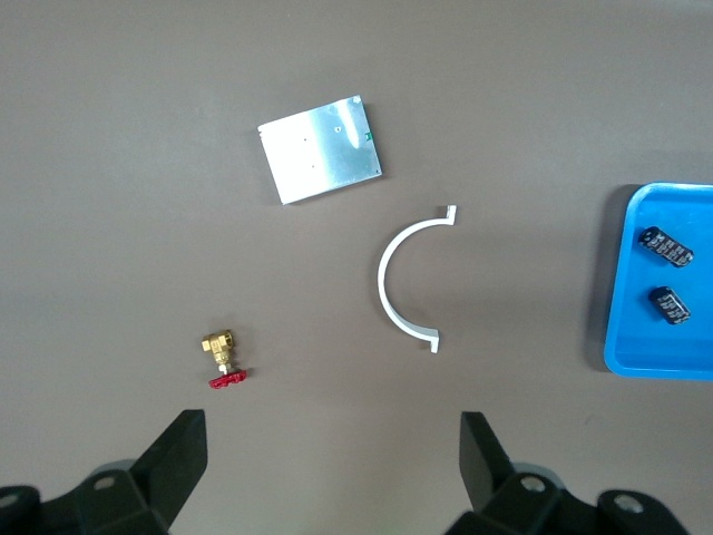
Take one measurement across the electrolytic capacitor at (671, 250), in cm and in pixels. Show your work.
True size ≈ 6.8 cm
Endpoints: (643, 232), (689, 262)
Size in pixels = √((689 - 643)² + (262 - 232)²) = 55 px
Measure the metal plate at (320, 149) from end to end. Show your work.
True size ≈ 12.9 cm
Endpoints: (270, 165), (371, 134)
Size in pixels = √((371 - 270)² + (165 - 134)²) = 106 px
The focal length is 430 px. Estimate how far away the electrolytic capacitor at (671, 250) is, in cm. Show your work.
Distance from the camera = focal length × true size / size in pixels = 430 × 6.8 / 55 = 53.2 cm
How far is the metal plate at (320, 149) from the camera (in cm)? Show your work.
Distance from the camera = focal length × true size / size in pixels = 430 × 12.9 / 106 = 52.3 cm
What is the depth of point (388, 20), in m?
0.536
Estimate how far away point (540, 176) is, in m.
0.570
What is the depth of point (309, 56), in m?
0.543
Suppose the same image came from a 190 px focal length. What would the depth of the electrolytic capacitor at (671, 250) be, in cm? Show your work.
Distance from the camera = focal length × true size / size in pixels = 190 × 6.8 / 55 = 23.5 cm
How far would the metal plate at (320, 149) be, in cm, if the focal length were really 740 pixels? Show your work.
Distance from the camera = focal length × true size / size in pixels = 740 × 12.9 / 106 = 90.1 cm
